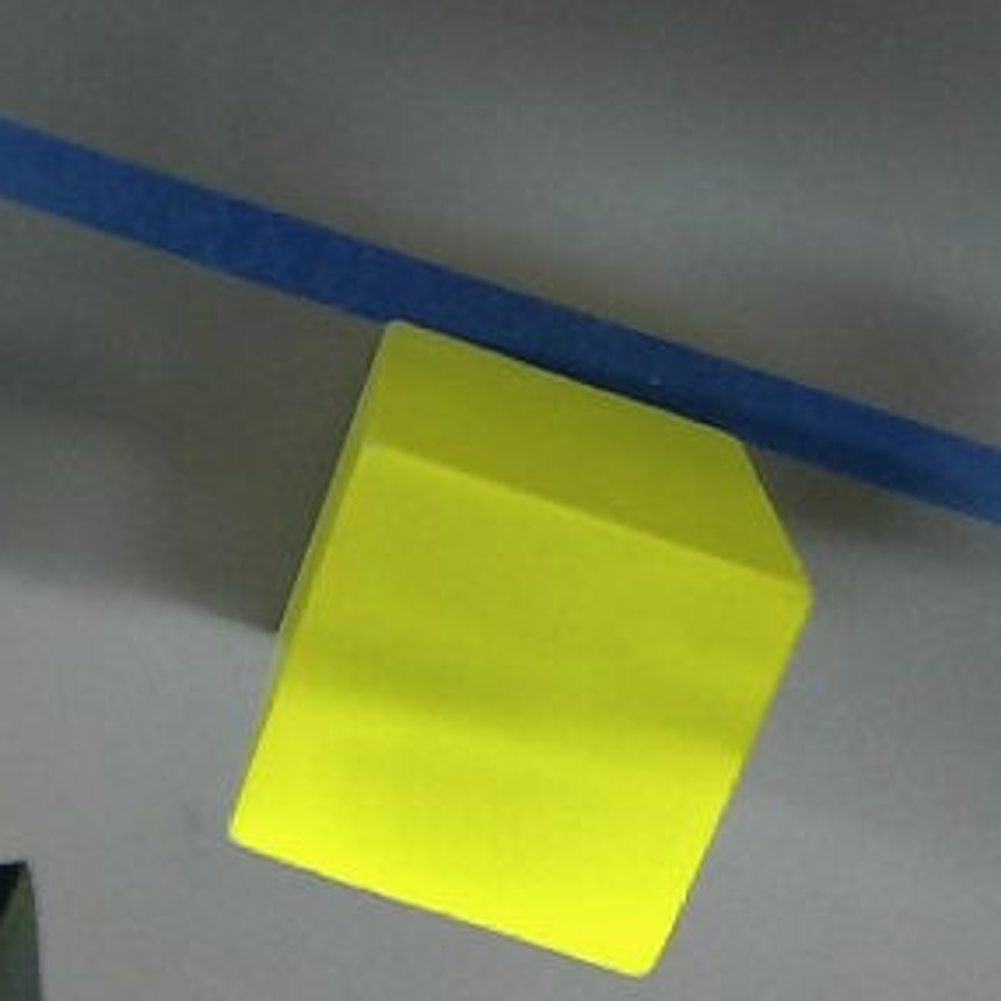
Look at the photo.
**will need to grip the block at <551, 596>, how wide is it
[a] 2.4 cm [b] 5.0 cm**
[b] 5.0 cm

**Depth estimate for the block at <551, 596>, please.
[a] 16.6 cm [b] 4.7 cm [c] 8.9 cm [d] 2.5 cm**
[a] 16.6 cm

